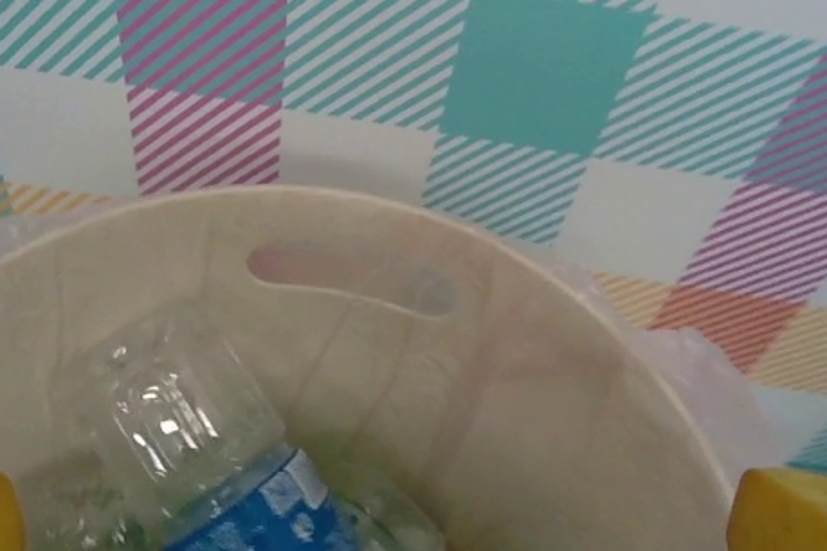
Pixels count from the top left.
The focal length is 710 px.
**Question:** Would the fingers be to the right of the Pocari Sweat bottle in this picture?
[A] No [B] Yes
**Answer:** B

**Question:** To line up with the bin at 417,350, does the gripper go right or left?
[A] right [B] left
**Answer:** A

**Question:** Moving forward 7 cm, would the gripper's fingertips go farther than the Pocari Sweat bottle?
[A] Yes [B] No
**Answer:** B

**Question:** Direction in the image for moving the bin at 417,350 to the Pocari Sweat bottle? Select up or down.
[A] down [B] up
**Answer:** A

